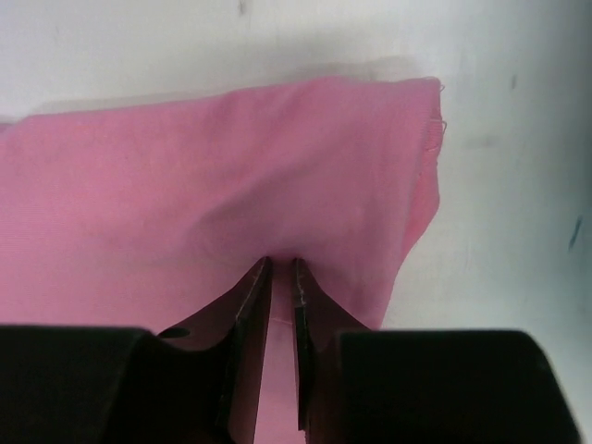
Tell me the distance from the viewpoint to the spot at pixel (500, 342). 34 mm
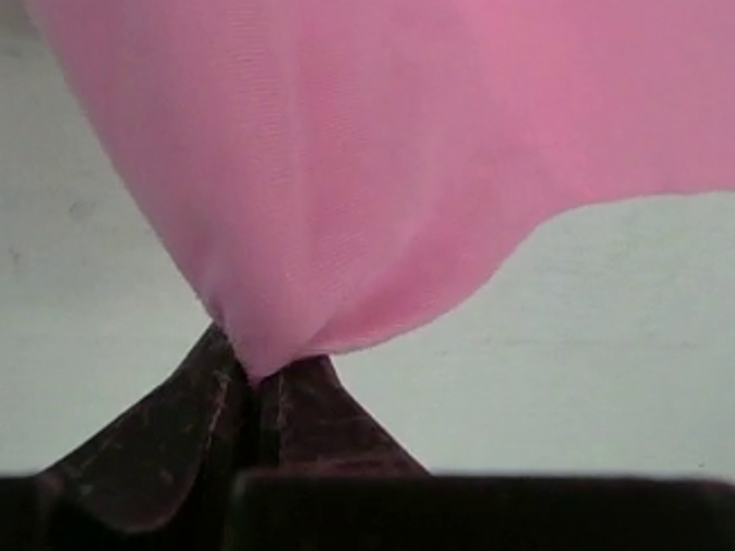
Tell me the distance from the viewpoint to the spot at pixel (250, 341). 124 mm
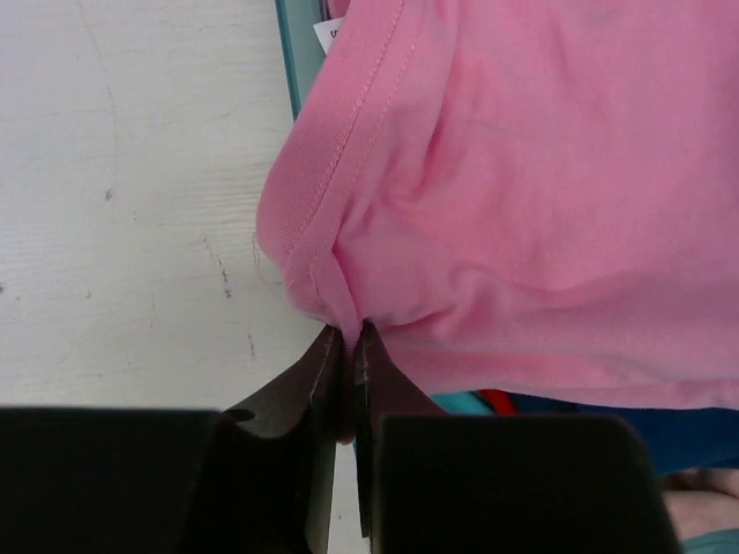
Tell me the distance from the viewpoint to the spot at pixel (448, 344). 162 mm
